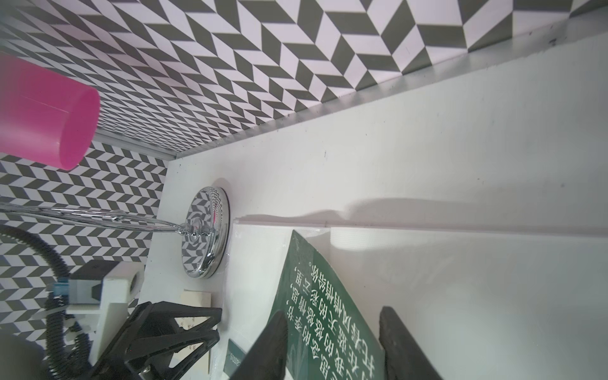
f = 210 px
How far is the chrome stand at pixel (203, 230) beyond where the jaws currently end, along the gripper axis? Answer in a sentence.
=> Ignoring sideways offset, the chrome stand at pixel (203, 230) is ahead of the fingertips along the gripper's axis by 22.0 cm.
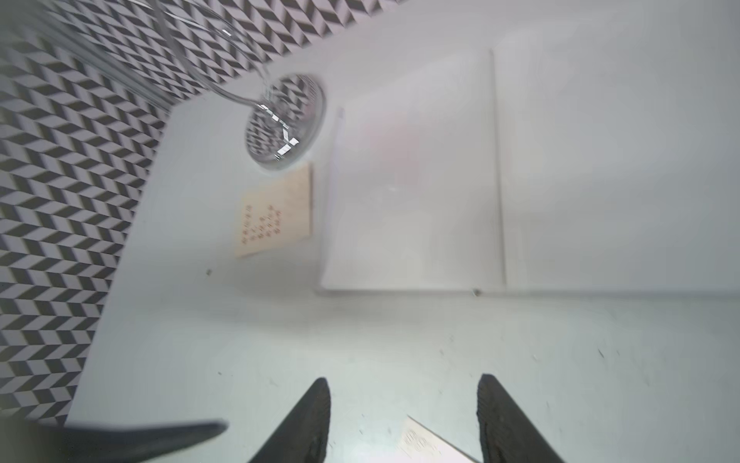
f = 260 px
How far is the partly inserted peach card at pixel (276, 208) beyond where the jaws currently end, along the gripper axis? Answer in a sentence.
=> Ignoring sideways offset, the partly inserted peach card at pixel (276, 208) is ahead of the fingertips along the gripper's axis by 28.7 cm.
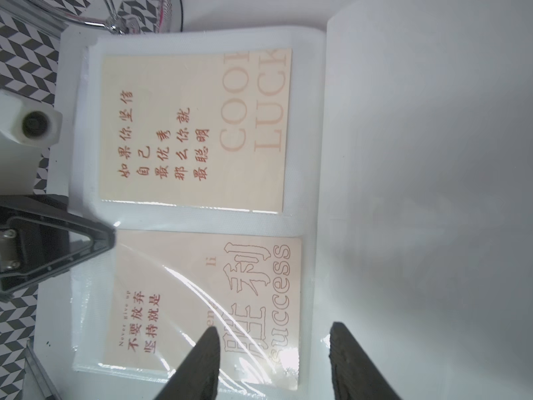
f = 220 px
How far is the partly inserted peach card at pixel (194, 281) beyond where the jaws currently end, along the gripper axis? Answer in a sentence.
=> Ignoring sideways offset, the partly inserted peach card at pixel (194, 281) is ahead of the fingertips along the gripper's axis by 6.6 cm.
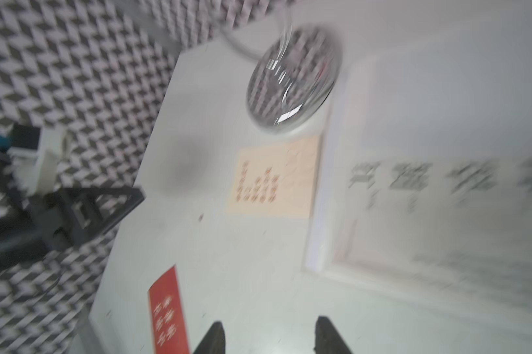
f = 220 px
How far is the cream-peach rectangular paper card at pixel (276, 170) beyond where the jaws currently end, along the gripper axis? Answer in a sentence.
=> Ignoring sideways offset, the cream-peach rectangular paper card at pixel (276, 170) is ahead of the fingertips along the gripper's axis by 22.7 cm.
